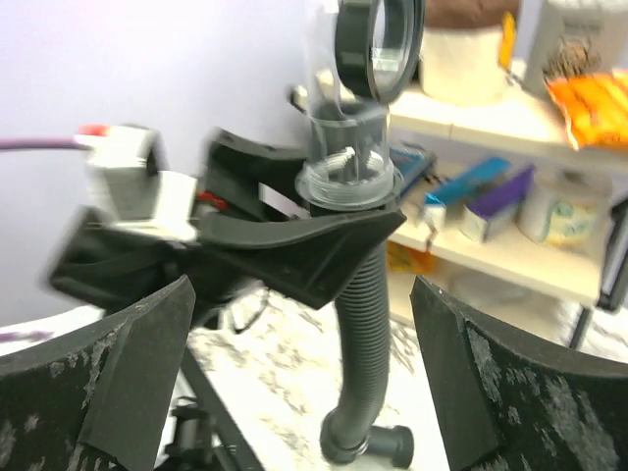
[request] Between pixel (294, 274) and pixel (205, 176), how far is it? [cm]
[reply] 9.2 centimeters.
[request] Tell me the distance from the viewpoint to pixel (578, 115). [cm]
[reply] 39.9 centimeters.
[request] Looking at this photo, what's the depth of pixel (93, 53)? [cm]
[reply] 49.4 centimeters.
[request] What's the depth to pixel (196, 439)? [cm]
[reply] 51.5 centimeters.
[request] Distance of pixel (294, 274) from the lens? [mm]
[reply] 244 millimeters.
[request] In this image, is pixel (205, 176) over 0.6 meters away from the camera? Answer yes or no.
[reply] No.
